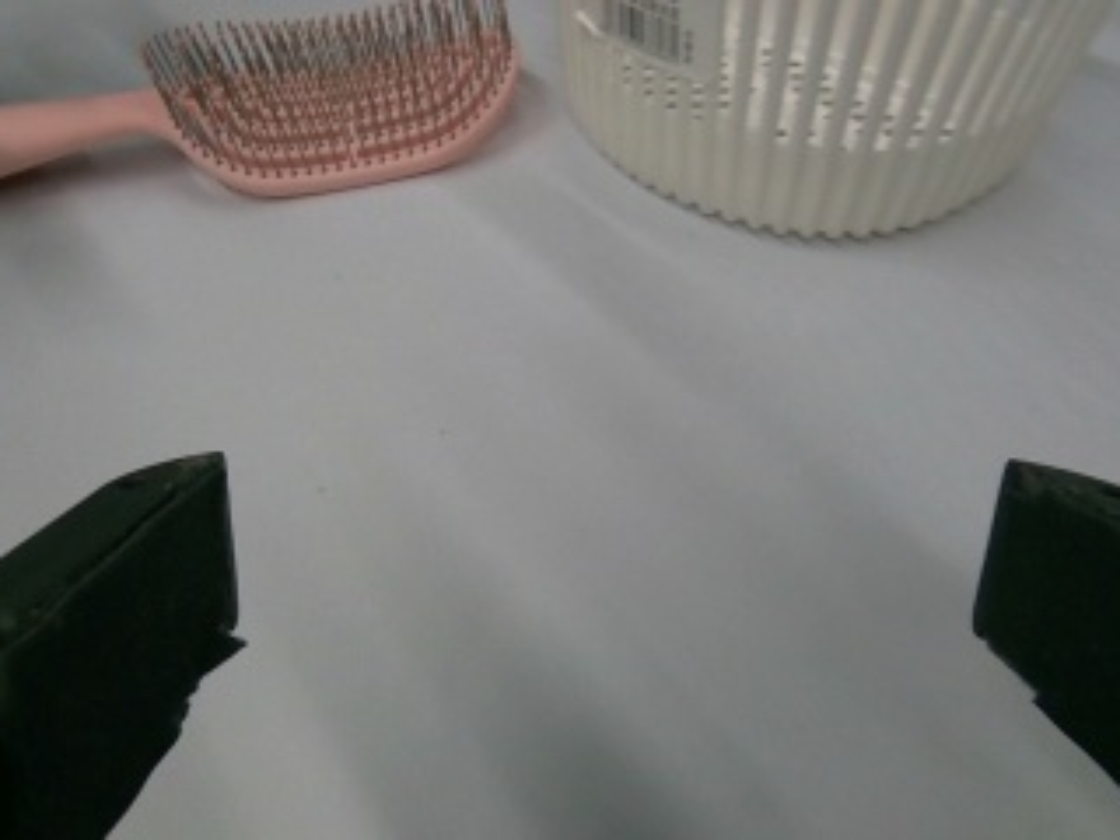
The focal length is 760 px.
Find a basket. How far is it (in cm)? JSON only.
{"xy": [834, 106], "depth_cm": 17.8}
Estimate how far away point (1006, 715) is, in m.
0.139
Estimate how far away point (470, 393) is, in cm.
19.6
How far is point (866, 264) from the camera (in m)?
0.208
